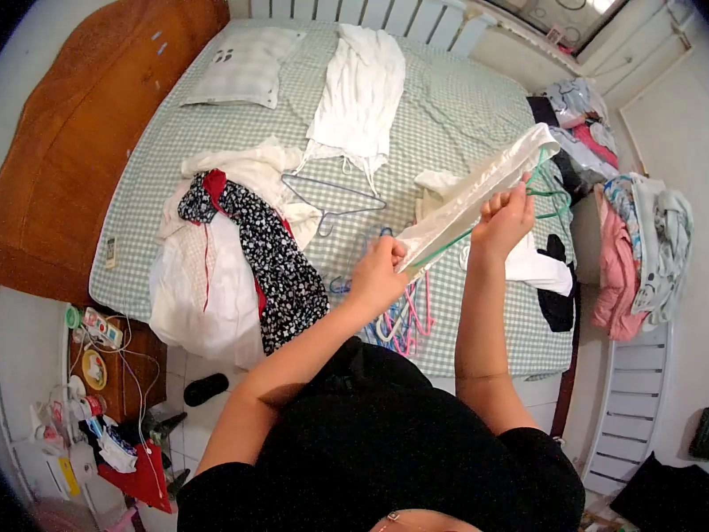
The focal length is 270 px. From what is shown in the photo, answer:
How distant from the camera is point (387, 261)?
380 mm

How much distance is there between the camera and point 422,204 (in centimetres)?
96.2

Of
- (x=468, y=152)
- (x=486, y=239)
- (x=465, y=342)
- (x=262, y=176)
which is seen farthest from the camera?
(x=468, y=152)

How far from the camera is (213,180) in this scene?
75.2 centimetres

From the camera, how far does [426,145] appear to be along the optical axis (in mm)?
1058

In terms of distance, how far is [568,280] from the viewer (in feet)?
3.158

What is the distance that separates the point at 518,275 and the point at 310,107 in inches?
43.44

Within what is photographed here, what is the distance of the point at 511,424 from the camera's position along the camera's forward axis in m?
0.259

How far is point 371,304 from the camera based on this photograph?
367 mm

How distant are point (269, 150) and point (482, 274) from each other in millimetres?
842

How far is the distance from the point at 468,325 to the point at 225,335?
0.711 m

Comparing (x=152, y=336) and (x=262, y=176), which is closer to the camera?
(x=262, y=176)

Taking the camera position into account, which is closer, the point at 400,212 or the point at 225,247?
the point at 225,247

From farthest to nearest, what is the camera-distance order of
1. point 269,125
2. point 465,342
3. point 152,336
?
point 152,336
point 269,125
point 465,342

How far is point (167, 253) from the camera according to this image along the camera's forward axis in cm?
74.1

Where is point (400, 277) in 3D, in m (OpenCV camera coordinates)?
(0.065, 0.016, 0.384)

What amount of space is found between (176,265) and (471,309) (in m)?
0.827

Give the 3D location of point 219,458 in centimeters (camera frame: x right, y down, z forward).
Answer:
(-14.3, 20.0, 20.7)

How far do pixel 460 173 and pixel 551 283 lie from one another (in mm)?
622

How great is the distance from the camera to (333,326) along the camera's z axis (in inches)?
14.32

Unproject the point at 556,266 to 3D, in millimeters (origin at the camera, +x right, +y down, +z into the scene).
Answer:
(878, 5, 950)

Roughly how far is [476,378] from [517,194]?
0.877 ft
